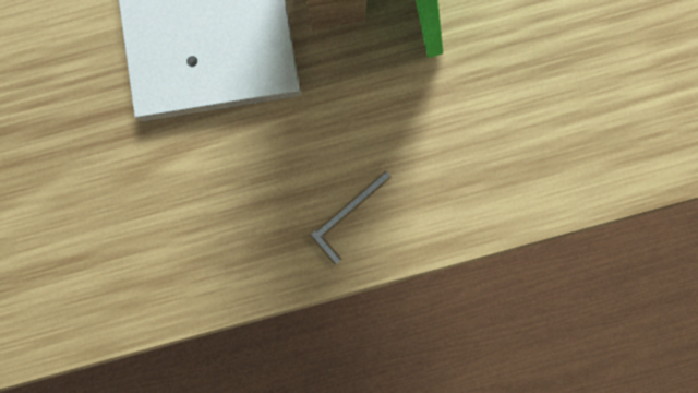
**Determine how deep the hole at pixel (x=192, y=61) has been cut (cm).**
0.8

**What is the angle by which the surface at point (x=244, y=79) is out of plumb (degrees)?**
90

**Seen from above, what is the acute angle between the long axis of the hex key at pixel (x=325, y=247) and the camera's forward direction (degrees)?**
49

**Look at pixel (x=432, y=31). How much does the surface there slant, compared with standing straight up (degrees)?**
0

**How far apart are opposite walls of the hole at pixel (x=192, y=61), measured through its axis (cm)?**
0.7

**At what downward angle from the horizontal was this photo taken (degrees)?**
86

